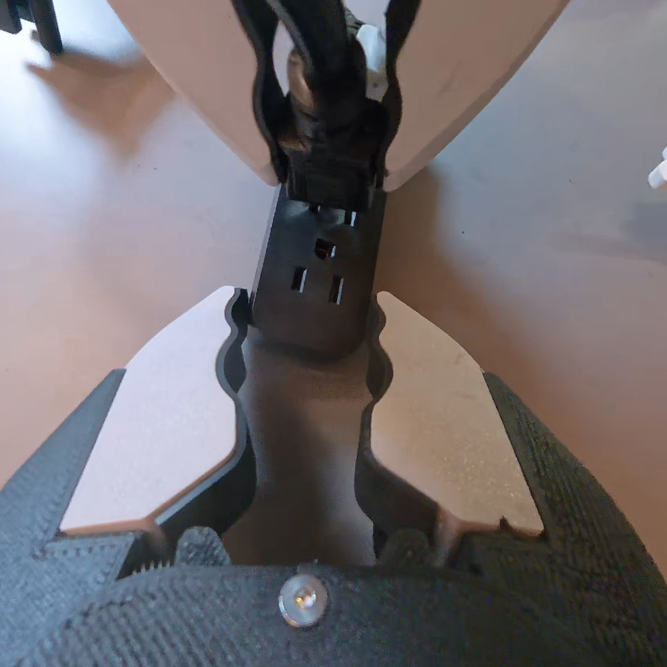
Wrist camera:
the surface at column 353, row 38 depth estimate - 6.9 centimetres
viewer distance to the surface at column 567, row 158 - 19.5 centimetres
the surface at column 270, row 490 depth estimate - 13.9 centimetres
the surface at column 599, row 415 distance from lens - 17.1 centimetres
